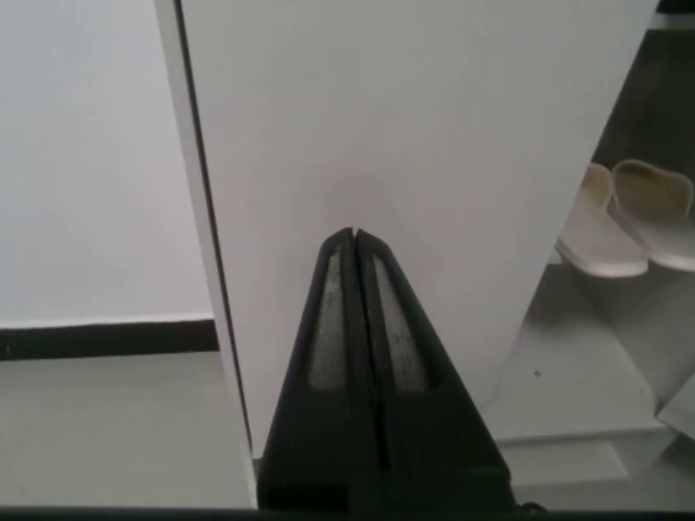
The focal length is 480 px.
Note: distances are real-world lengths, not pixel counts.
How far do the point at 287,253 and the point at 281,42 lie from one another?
0.150 metres

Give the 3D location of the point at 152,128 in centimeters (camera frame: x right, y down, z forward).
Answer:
(-25.2, -17.1, 59.6)

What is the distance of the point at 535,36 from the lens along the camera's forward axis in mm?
282

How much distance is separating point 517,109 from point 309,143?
0.441 ft

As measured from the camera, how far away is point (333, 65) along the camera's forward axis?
27.2cm

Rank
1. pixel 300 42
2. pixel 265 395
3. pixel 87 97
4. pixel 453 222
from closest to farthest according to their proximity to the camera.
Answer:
pixel 300 42 < pixel 453 222 < pixel 265 395 < pixel 87 97

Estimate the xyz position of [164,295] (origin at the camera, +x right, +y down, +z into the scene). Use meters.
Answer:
(-0.311, 0.060, 0.780)

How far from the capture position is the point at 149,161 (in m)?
0.624

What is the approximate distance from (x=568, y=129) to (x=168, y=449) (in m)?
0.703

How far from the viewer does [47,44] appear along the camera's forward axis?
1.702 feet

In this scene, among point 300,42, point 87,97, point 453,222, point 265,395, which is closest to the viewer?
point 300,42

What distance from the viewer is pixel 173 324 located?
0.812 m

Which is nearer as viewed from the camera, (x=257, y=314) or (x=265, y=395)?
(x=257, y=314)

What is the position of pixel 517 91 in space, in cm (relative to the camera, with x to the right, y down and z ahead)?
(10.5, -10.5, 30.2)

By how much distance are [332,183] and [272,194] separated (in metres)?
0.041

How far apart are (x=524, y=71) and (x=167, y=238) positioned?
569 mm

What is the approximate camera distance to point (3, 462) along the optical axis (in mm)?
692

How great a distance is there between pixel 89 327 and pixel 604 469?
86.4 cm

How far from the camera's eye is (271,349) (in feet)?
1.384

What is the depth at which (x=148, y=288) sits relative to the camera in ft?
2.508

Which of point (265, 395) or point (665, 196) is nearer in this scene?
point (265, 395)

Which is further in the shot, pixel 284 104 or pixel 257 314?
pixel 257 314

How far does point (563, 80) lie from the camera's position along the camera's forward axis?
302mm
